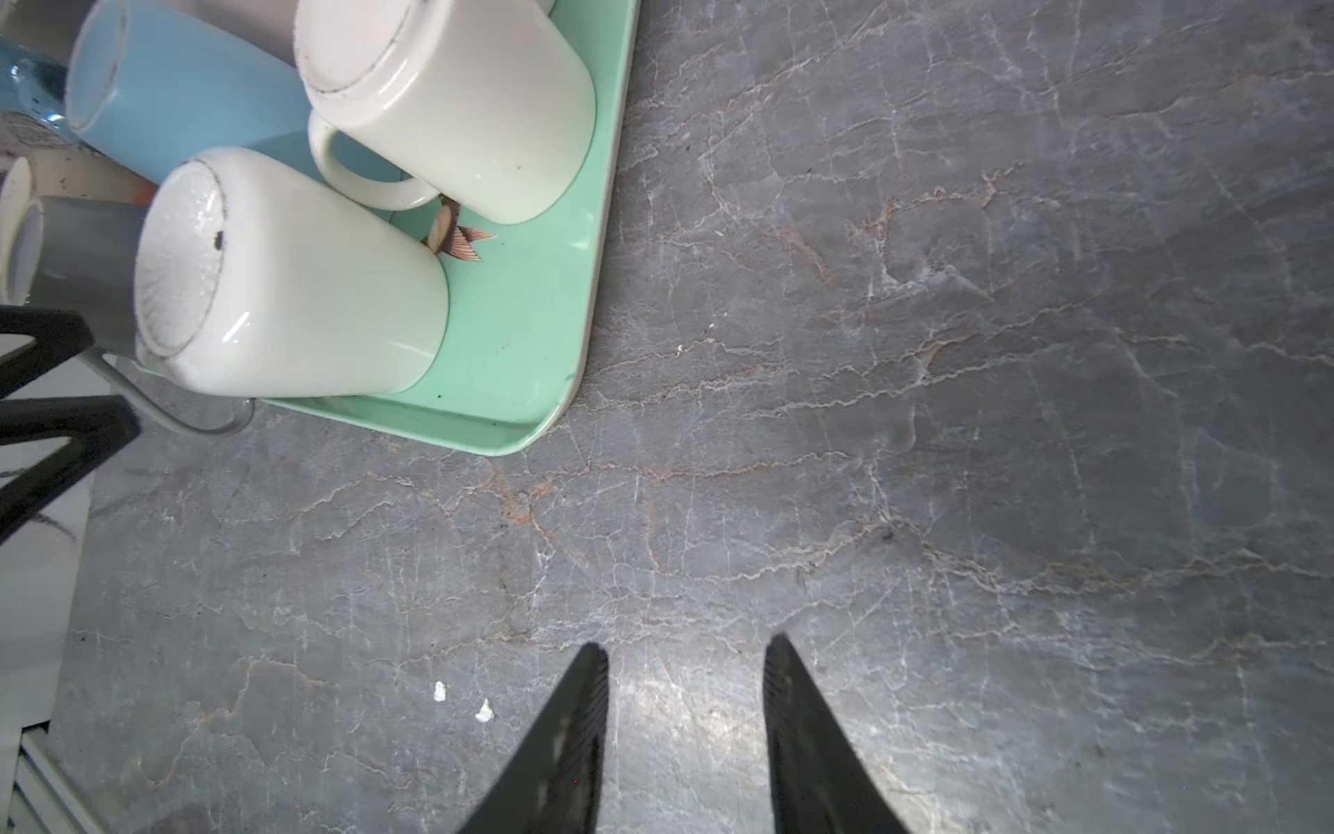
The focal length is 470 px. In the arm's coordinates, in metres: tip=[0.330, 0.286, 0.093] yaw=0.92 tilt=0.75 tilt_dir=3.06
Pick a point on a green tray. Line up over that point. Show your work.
Green tray: pixel (497, 386)
Spot straight below the gripper: (781, 583)
Offset right in the image ≈ -0.132 m
Offset up in the image ≈ 0.076 m
Image right, in the arm's axes = (cos(yaw), sin(yaw)) = (cos(0.92), sin(0.92)) = (0.606, 0.796)
Image up, in the arm's axes = (-sin(yaw), cos(yaw)) = (-0.796, 0.606)
Move = offset right · image right + offset up · image up = -0.132 · (0.606, 0.796) + 0.076 · (-0.796, 0.606) = (-0.140, -0.059) m
Goal = tip + move = (0.330, 0.286) + (-0.140, -0.059) = (0.190, 0.227) m
Distance to move = √((-0.140)² + (-0.059)²) = 0.152 m
Lined up before moving (within 0.02 m)? 0.152 ≥ 0.02, so no
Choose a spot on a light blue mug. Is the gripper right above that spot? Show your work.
Light blue mug: pixel (174, 91)
Spot straight below the gripper: (781, 583)
Offset right in the image ≈ -0.217 m
Offset up in the image ≈ 0.183 m
Image right, in the arm's axes = (cos(yaw), sin(yaw)) = (cos(0.92), sin(0.92)) = (0.606, 0.796)
Image up, in the arm's axes = (-sin(yaw), cos(yaw)) = (-0.796, 0.606)
Move = offset right · image right + offset up · image up = -0.217 · (0.606, 0.796) + 0.183 · (-0.796, 0.606) = (-0.277, -0.062) m
Goal = tip + move = (0.330, 0.286) + (-0.277, -0.062) = (0.053, 0.224) m
Distance to move = √((-0.277)² + (-0.062)²) = 0.284 m
Lined up (within 0.02 m)? 0.284 ≥ 0.02, so no
